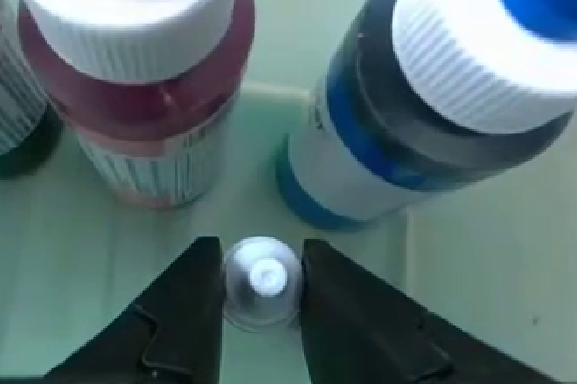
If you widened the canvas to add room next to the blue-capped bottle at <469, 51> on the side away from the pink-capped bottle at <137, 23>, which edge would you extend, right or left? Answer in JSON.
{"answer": "right"}

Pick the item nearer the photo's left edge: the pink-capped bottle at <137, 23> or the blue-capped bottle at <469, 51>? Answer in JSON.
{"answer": "the pink-capped bottle"}

